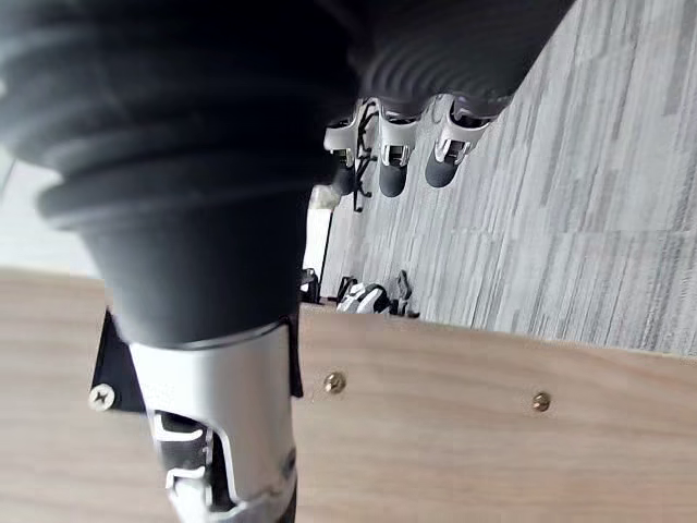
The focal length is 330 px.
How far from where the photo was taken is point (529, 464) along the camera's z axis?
0.186 meters

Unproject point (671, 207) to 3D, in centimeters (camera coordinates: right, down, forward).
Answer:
(68.7, -13.9, 66.3)

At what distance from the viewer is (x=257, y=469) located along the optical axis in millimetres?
66

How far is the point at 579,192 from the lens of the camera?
88.7 cm

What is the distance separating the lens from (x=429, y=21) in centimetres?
6.1

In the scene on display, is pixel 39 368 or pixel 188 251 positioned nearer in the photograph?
pixel 188 251

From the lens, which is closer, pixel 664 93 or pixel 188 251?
pixel 188 251

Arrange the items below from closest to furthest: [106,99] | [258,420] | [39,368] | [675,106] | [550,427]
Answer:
[106,99]
[258,420]
[39,368]
[550,427]
[675,106]

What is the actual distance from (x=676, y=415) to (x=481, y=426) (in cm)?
13.0

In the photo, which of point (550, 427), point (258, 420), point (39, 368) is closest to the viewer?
point (258, 420)

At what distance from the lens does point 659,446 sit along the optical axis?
19.6 centimetres

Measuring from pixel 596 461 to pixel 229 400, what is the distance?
233 mm

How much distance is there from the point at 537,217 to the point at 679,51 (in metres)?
0.483

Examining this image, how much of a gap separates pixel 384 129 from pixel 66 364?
0.194m

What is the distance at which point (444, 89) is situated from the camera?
0.089 meters

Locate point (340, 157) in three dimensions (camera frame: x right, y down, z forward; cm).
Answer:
(0.0, -5.5, 15.4)

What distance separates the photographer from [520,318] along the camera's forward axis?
3.356ft

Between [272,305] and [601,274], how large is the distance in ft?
3.198

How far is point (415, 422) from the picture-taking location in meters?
0.179

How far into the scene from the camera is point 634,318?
698mm

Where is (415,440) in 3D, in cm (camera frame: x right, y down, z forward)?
(4.1, 9.1, 17.8)

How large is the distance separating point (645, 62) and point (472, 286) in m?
0.810

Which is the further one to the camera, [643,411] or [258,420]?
[643,411]
